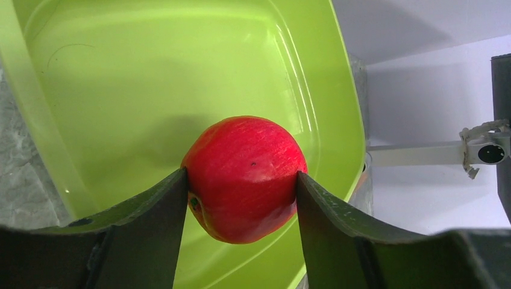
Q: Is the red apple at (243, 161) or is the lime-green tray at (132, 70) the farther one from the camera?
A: The lime-green tray is the more distant one.
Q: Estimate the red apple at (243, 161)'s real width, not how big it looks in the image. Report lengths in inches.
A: 2.8 inches
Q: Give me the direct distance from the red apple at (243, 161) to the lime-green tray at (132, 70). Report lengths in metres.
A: Just about 0.138 metres.
